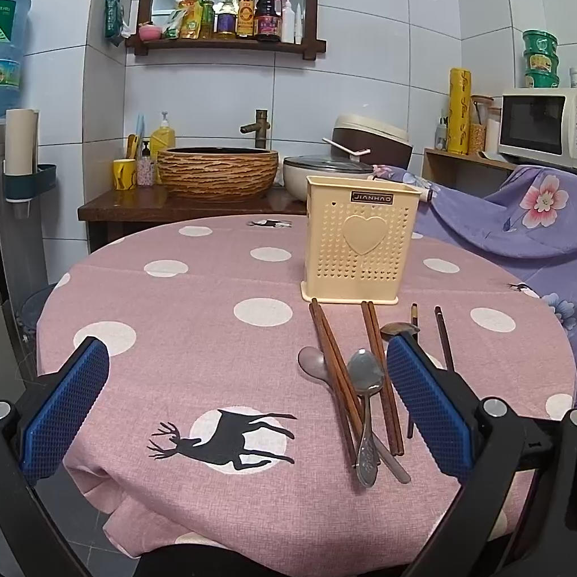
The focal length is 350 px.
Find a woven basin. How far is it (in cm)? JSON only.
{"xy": [216, 174], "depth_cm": 93.1}
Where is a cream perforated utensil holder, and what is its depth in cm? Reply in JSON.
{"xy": [360, 222], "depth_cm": 40.2}
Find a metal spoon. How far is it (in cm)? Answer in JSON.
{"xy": [367, 376], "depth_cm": 28.4}
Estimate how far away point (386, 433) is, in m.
0.227
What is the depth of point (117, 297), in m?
0.427
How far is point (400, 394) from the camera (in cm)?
9.6
